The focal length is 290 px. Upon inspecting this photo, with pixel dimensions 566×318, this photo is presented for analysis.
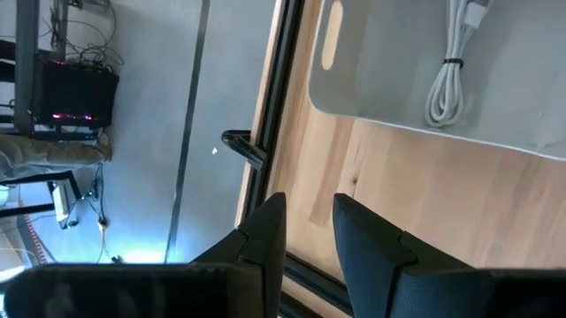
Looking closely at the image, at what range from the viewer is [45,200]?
2866 mm

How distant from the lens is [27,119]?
6.739ft

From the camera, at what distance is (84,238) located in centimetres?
281.9

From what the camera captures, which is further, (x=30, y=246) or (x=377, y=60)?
(x=30, y=246)

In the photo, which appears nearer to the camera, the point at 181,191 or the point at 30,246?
the point at 181,191

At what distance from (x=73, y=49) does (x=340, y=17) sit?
301.5 centimetres

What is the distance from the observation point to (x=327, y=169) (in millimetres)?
330

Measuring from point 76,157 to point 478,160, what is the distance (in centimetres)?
277.2

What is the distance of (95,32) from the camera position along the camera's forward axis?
2.405 m

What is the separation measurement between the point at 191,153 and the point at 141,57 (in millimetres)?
924

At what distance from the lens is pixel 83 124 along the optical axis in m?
2.290

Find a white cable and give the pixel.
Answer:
(450, 65)

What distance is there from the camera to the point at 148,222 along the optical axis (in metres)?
2.150

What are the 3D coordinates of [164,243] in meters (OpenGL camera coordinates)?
(-0.869, -0.588, -2.049)

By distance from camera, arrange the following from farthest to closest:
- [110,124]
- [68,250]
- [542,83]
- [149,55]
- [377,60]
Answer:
[68,250]
[110,124]
[149,55]
[377,60]
[542,83]

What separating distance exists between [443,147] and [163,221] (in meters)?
2.092

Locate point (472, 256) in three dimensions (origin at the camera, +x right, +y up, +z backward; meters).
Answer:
(0.165, -0.084, -0.250)

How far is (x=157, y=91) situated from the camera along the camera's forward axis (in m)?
2.021
